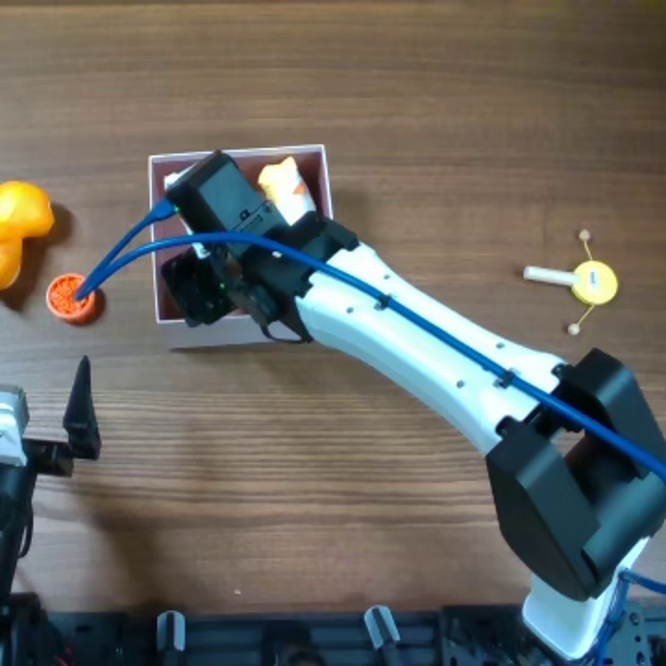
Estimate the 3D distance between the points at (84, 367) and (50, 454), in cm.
8.8
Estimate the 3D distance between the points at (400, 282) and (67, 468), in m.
0.345
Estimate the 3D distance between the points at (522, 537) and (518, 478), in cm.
7.1
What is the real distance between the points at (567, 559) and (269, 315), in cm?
24.9
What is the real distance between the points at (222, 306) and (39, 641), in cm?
32.3
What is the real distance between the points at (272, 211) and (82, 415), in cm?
23.1
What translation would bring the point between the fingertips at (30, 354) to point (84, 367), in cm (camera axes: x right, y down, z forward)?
5.1, 1.1, -1.5
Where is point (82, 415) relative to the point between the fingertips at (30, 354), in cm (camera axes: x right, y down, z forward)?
5.7, 4.9, -5.3
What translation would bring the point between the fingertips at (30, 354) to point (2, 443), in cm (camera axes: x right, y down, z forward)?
-0.7, 7.1, -5.9
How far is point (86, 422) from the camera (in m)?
0.694
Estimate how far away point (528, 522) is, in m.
0.465
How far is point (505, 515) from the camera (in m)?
0.487
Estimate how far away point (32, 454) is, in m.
0.683
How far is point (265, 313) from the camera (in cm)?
59.3
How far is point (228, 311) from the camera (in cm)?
76.2
